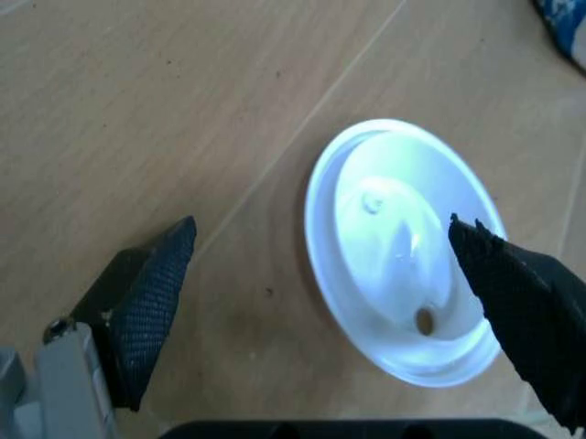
Q: What distance separates the white disc at pixel 402,248 from the camera?
A: 0.153 metres
Q: depth of pixel 88,87
A: 0.152 metres
Q: How distant is the white disc at pixel 402,248 from pixel 212,227?
A: 0.096 metres
Q: I'm checking: pixel 545,127 further than 0.41 metres from the camera? Write 1 for yes and 0 for no.
A: 0
Q: Estimate depth: pixel 265,397.
A: 0.123 metres
Q: distance camera pixel 475,193
A: 0.155 metres
Q: Can you tell how far pixel 212,227 is from the camera?
A: 0.141 metres
